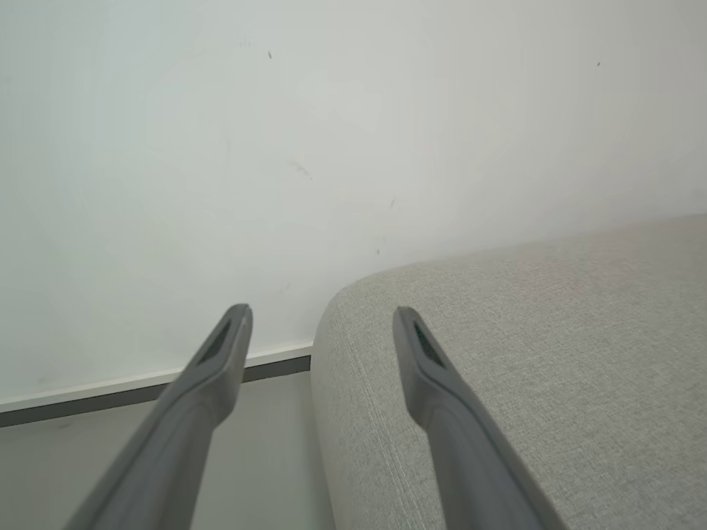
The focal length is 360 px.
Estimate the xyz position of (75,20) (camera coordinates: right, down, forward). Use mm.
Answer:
(-359, -317, 446)

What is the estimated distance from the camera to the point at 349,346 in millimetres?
353

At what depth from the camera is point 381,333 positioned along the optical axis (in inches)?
13.44

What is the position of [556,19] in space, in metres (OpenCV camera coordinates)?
(0.312, -0.379, 0.592)

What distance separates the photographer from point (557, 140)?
2.251ft

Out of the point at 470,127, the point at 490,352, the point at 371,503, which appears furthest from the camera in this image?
the point at 470,127

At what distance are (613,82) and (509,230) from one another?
296 millimetres

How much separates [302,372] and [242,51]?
1.949 ft

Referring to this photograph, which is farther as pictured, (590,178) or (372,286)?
(590,178)

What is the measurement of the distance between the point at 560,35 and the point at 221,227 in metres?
0.627

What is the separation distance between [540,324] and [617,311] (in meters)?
0.061

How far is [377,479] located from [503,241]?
0.614 metres

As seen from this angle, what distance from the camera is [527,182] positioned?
2.331ft

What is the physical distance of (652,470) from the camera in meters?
0.187

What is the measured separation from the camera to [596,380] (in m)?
0.242

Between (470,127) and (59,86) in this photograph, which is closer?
(59,86)

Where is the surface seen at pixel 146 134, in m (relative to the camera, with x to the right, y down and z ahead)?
(-0.306, -0.193, 0.520)

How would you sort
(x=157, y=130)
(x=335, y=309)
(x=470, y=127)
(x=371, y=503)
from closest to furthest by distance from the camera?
(x=371, y=503), (x=335, y=309), (x=157, y=130), (x=470, y=127)

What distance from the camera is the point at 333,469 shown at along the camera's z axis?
30.4 cm

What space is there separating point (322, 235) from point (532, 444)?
1.642 ft

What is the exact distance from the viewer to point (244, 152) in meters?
0.566

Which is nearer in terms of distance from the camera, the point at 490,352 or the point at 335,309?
the point at 490,352

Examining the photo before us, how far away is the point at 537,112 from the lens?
65.4cm
